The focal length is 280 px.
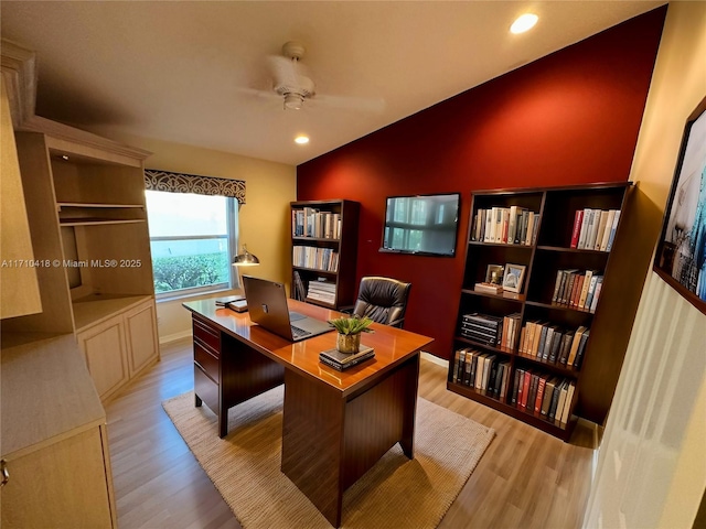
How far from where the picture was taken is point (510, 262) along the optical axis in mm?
2383

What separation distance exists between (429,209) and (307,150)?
5.71ft

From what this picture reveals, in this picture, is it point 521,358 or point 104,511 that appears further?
point 521,358

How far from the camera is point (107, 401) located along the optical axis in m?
2.18

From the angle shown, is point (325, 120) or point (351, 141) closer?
point (325, 120)

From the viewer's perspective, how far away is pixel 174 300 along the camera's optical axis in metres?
3.26

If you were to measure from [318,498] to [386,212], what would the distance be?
8.36 feet

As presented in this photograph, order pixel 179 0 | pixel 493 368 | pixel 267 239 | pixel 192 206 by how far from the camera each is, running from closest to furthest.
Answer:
1. pixel 179 0
2. pixel 493 368
3. pixel 192 206
4. pixel 267 239

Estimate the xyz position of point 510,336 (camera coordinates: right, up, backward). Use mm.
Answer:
(1236, -568, -2223)

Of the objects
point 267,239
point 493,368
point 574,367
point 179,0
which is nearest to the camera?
point 179,0

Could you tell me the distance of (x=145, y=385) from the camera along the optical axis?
8.02 ft

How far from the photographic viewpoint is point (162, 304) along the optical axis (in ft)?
10.4

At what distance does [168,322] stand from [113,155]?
1840mm

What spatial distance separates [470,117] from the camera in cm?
255

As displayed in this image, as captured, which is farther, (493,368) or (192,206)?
(192,206)

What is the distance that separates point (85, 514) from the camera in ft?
3.49

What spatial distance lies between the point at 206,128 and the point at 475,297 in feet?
9.82

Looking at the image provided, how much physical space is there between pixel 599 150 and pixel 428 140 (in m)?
1.35

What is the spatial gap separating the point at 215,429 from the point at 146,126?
2645mm

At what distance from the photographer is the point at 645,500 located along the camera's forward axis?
0.67m

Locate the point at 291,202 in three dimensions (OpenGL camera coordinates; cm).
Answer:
(-86, 88, -397)

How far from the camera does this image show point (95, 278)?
106 inches

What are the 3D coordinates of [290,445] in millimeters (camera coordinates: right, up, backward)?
(-338, -985, -1533)
